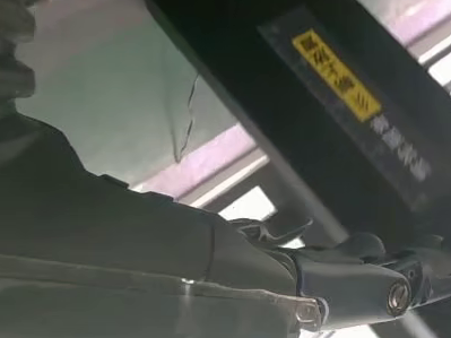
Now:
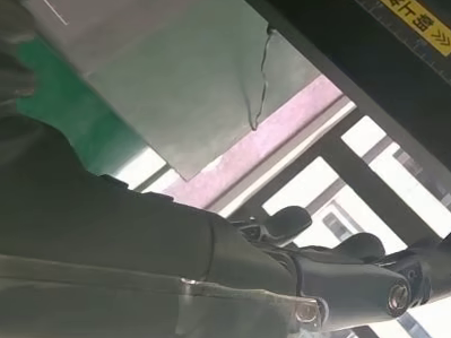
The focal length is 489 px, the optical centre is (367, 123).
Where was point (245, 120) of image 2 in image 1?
[169, 152]
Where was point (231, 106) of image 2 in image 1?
[155, 138]
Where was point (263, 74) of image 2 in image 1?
[190, 109]
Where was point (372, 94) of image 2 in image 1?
[282, 150]
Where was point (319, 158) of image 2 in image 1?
[256, 189]
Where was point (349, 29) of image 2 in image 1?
[269, 83]
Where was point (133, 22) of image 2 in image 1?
[47, 47]
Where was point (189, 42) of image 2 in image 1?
[109, 71]
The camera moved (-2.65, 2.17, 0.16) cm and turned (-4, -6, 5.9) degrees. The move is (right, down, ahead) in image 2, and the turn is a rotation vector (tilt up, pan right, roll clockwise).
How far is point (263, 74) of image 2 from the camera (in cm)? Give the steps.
In image 1: (190, 109)
Lens distortion: small
With the camera's turn undone = (190, 109) rotated by (4, 6, -5.9) degrees = (243, 91)
Disparity in x = 243 - 263 = -20 px
Pixels from centre = 243 - 367 = -124 px
Depth = (focal length * move right - pixels from centre * move ahead) / disparity = (489 * (-2.65) - (-124) * 0.16) / (-20) = (-1295.85 - (-19.84)) / (-20) = -1276.01 / (-20) = 63.8 cm
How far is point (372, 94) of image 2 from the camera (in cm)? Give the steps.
In image 1: (282, 150)
Lens distortion: small
With the camera's turn undone = (282, 150) rotated by (4, 6, -5.9) degrees = (335, 122)
Disparity in x = 335 - 372 = -37 px
Pixels from centre = 335 - 367 = -32 px
Depth = (focal length * move right - pixels from centre * move ahead) / disparity = (489 * (-2.65) - (-32) * 0.16) / (-37) = (-1295.85 - (-5.12)) / (-37) = -1290.73 / (-37) = 34.9 cm
